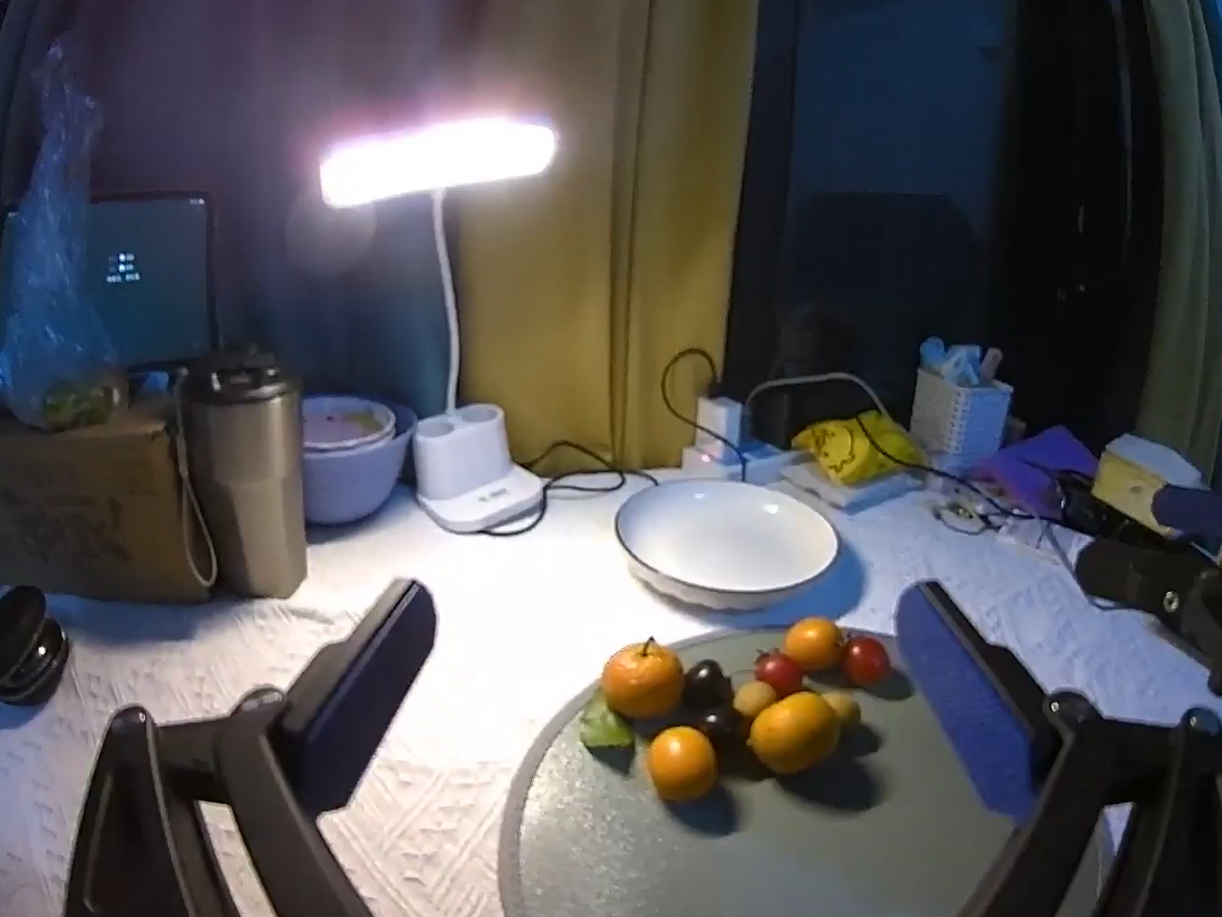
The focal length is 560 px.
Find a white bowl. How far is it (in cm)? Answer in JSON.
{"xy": [708, 542], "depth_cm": 45.3}
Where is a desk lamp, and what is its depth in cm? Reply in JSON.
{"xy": [471, 488], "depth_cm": 48.1}
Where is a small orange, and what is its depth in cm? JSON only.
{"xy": [683, 759], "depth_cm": 21.7}
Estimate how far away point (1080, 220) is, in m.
0.86
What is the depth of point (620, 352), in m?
0.55
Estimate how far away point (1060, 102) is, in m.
0.81
